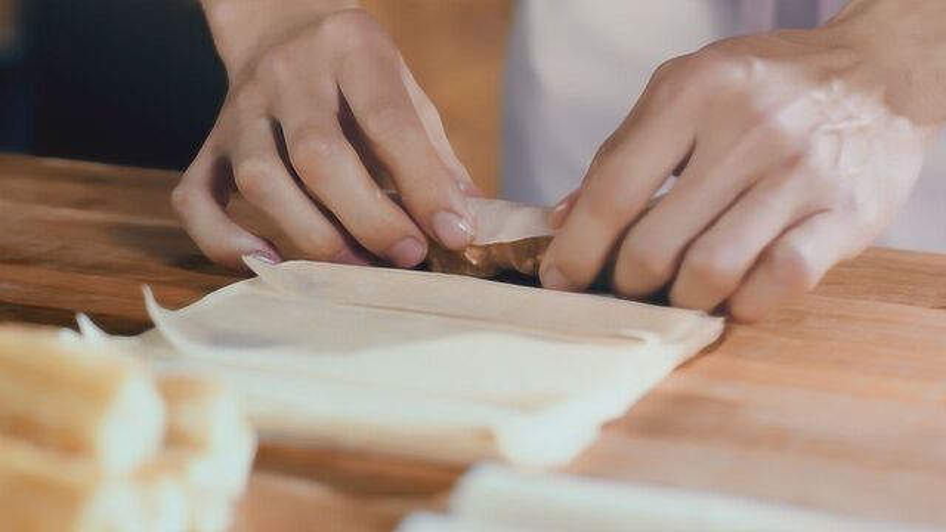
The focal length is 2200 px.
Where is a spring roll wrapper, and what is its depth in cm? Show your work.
Position in the image: (422, 361)
Edges: (84, 334), (714, 339)
Size in the image = sqrt((714 - 84)^2 + (339 - 334)^2) = 630 px
Real size ≈ 24.0 cm
Depth = focal length * real size / size in the image = 2200 * 24.0 / 630 = 83.8 cm
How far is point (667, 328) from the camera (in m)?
0.88
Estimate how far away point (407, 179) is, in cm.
98.7
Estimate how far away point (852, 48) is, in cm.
99.2
